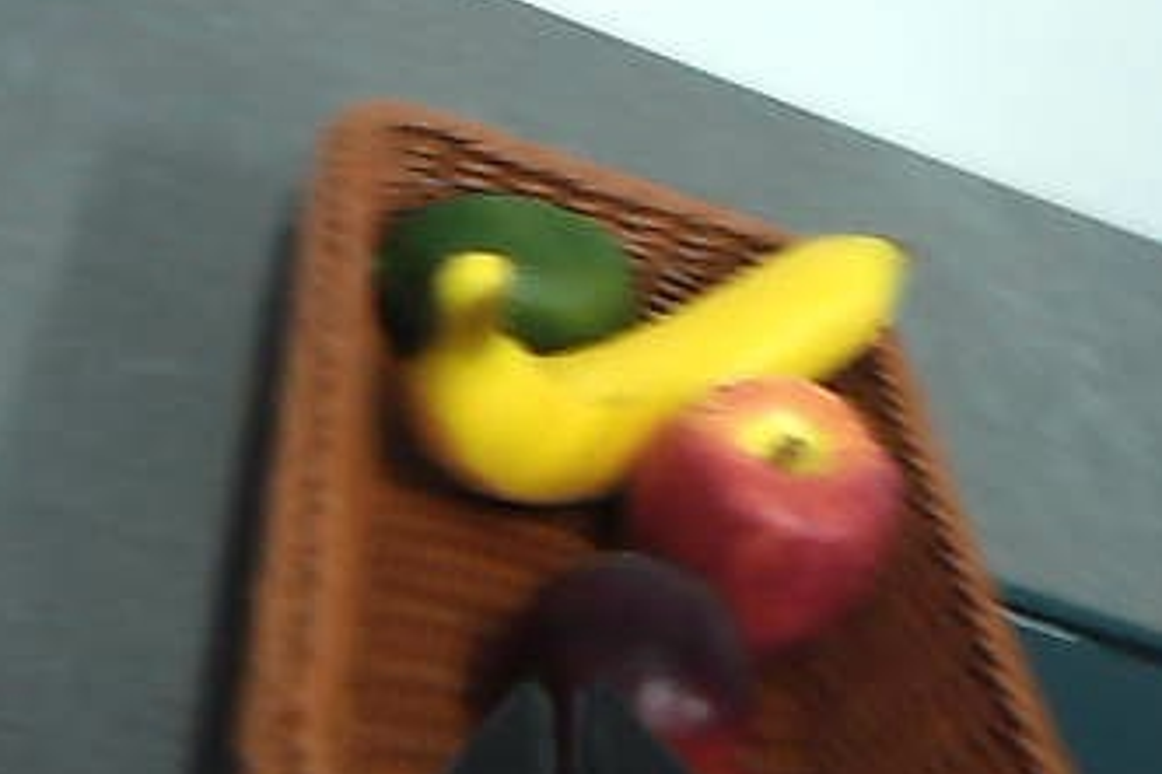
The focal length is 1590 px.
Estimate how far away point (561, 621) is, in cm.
34.7
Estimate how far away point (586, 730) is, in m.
0.112
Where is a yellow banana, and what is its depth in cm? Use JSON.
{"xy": [533, 432], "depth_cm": 40.8}
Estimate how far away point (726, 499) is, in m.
0.394
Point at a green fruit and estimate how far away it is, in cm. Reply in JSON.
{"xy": [575, 295], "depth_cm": 46.5}
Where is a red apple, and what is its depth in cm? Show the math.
Pixel: (768, 488)
Edges: (677, 417), (869, 586)
Size in the image = sqrt((869 - 677)**2 + (586 - 417)**2) = 256 px
Physical size ~ 6.5 cm
Depth = focal length * physical size / size in the image = 1590 * 6.5 / 256 = 40.4 cm
